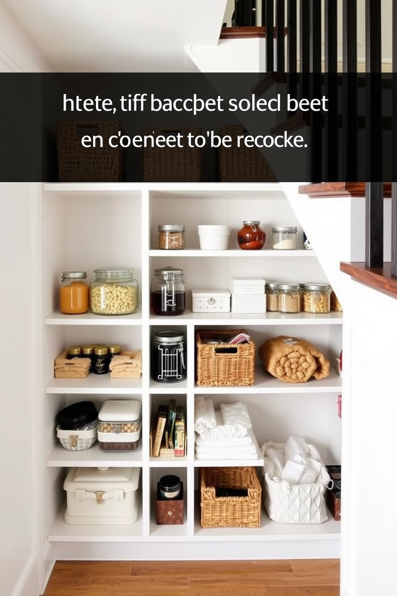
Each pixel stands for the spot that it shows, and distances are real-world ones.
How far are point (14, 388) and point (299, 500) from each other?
4.69 feet

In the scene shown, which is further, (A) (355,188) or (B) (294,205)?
(B) (294,205)

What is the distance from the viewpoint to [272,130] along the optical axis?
1.68 m

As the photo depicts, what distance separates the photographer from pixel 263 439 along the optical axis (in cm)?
298

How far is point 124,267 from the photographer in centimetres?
279

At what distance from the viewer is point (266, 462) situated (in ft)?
8.97

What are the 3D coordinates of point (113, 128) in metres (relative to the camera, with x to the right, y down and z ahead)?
(-0.38, -0.75, 2.42)

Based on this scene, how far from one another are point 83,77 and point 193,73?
534 mm

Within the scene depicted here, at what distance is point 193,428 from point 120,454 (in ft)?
1.24

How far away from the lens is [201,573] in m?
2.53

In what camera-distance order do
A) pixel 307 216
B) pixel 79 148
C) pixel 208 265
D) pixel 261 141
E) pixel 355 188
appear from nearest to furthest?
pixel 355 188 < pixel 307 216 < pixel 261 141 < pixel 79 148 < pixel 208 265

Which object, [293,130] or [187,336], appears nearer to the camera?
[293,130]

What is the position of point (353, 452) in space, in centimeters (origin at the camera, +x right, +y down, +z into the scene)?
(54, 54, 192)

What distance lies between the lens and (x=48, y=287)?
8.30ft

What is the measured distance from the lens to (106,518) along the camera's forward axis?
263 cm

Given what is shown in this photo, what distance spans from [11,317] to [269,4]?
143 cm

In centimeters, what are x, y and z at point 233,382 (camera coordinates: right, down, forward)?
(16, 40, 255)

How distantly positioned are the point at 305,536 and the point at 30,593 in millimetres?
1248

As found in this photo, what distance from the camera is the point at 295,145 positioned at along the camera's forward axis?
1.50 meters

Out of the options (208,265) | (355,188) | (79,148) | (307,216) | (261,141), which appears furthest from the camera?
(208,265)

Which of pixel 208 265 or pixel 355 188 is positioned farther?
pixel 208 265

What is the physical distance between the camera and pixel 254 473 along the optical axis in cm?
272

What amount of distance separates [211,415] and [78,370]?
683 millimetres
